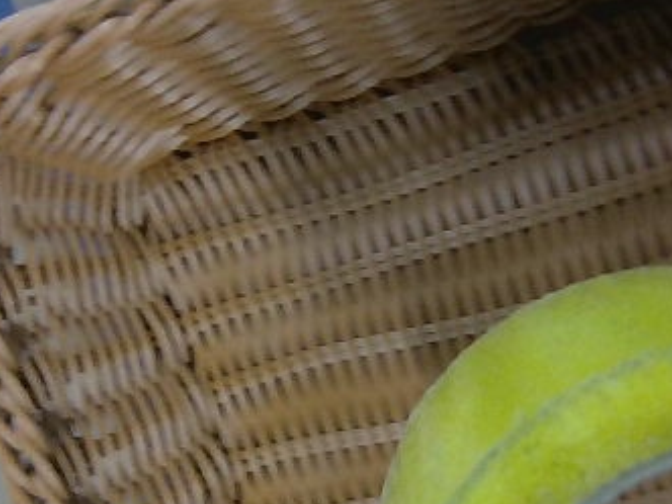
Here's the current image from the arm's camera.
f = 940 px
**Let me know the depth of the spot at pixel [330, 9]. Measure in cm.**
21.8

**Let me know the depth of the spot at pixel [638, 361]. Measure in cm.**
12.3

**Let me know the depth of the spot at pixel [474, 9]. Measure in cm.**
23.6

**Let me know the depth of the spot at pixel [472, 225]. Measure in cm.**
26.3

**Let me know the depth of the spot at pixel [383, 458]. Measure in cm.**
27.2

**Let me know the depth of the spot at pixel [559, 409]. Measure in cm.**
12.2

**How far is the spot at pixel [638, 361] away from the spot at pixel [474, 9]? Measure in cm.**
13.6

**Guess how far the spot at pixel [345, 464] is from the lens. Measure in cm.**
27.4

